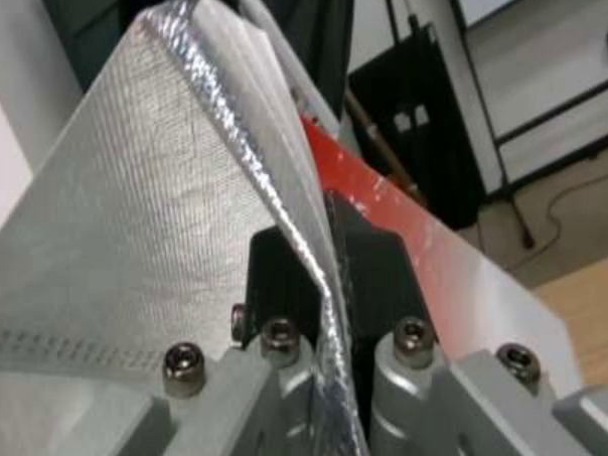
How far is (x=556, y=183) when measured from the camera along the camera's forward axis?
2537 millimetres

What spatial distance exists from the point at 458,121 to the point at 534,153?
0.428 metres

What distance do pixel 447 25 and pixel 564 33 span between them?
585 mm

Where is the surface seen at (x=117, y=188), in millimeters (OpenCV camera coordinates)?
(-64, -10, 162)

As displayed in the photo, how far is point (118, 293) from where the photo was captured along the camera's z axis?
0.567ft

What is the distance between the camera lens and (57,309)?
0.165 metres

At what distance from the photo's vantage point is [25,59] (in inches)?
33.25

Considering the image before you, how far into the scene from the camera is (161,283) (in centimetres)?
17.7

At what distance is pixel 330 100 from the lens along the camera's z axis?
3.991ft

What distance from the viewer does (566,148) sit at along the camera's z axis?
2.572 m

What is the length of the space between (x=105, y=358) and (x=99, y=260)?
0.089 ft

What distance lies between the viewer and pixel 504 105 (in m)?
2.576

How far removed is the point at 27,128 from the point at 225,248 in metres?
0.794

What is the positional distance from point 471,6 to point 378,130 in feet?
2.243

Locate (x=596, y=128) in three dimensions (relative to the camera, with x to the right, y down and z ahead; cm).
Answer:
(146.7, -37.8, 251.8)

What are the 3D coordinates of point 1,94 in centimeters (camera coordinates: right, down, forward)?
(-51.0, -16.8, 78.3)

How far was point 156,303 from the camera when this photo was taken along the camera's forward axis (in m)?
0.177
